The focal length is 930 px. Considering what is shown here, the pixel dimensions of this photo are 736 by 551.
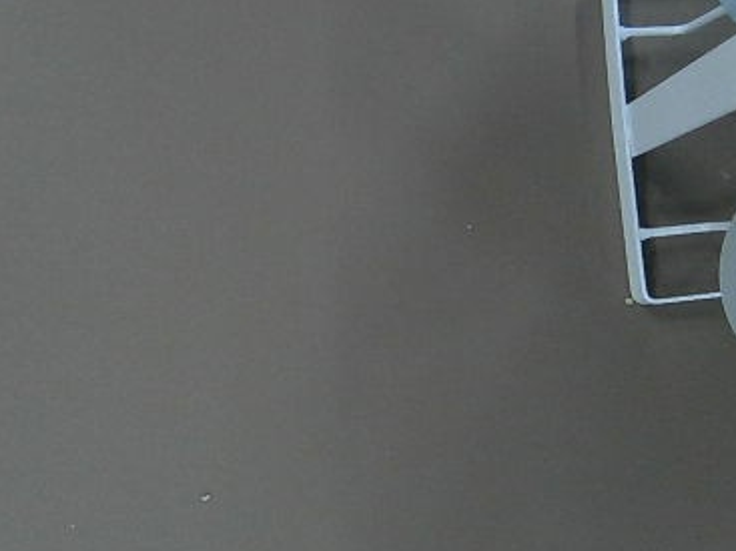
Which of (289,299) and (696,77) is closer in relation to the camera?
(696,77)

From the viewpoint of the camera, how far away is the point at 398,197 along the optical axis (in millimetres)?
365

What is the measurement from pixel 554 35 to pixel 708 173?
0.270 ft

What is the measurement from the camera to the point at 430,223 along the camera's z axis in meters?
0.36

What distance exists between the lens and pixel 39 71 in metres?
0.36

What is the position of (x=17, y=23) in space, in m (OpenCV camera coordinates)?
(-0.135, -0.097, 0.361)

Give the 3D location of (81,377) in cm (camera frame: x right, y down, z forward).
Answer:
(-11.0, 3.9, 35.7)

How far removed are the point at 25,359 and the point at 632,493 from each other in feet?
0.79

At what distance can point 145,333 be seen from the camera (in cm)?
35.9

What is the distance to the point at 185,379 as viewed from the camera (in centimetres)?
35.9

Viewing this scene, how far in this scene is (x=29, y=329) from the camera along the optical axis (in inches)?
14.03

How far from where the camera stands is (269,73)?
36.5 cm

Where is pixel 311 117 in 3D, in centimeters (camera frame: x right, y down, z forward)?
(-2.2, -6.2, 36.5)

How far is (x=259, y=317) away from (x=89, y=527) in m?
0.10

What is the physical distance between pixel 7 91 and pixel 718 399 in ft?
0.99

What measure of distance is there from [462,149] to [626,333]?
0.319 feet

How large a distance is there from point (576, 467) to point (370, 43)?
185 mm

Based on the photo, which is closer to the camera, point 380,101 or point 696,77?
point 696,77

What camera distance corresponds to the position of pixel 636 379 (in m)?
0.37

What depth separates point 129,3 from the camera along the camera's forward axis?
0.36m

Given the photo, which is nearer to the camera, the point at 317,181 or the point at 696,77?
the point at 696,77
